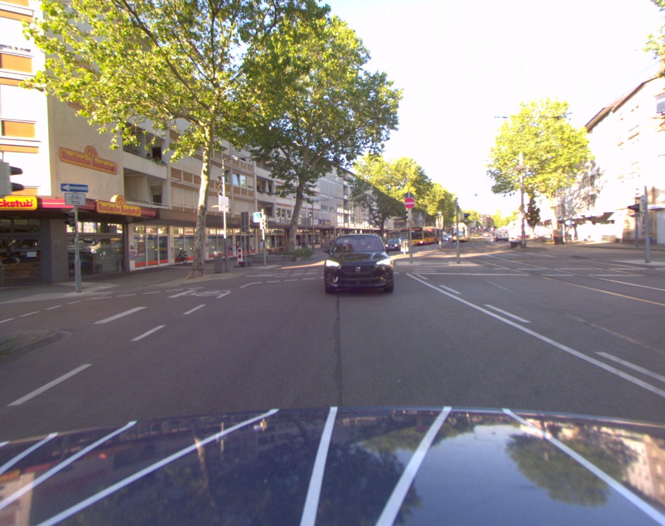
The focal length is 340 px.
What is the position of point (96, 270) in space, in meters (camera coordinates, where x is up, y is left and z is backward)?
(-0.35, 13.50, -19.27)

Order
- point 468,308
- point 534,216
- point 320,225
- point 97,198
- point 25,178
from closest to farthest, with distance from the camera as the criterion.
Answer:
point 468,308 < point 25,178 < point 97,198 < point 320,225 < point 534,216

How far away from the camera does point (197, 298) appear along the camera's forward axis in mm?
10123

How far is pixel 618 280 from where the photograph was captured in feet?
36.5

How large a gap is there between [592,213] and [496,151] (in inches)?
558

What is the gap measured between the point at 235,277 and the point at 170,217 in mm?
7348

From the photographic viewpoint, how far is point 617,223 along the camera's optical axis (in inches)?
1481

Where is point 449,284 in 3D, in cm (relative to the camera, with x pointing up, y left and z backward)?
(-68, -383, -1110)

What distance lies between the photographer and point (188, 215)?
2170 cm

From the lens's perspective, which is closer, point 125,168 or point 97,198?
point 97,198

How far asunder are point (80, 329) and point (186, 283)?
6.88 metres

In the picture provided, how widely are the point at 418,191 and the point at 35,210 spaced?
5934cm

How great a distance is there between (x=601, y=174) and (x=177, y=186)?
160 feet

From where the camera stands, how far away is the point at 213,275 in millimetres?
16813

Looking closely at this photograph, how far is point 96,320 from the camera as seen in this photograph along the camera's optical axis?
7786 millimetres

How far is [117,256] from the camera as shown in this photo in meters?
19.7

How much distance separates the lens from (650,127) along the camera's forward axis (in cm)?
2950

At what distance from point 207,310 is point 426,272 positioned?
9.44 metres

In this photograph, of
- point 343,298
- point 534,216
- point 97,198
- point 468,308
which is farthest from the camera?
point 534,216

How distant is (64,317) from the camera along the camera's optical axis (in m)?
8.37

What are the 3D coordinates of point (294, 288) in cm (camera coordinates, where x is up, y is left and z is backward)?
(-83, 128, -1139)

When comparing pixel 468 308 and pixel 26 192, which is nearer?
pixel 468 308

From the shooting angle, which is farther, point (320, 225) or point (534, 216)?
point (534, 216)
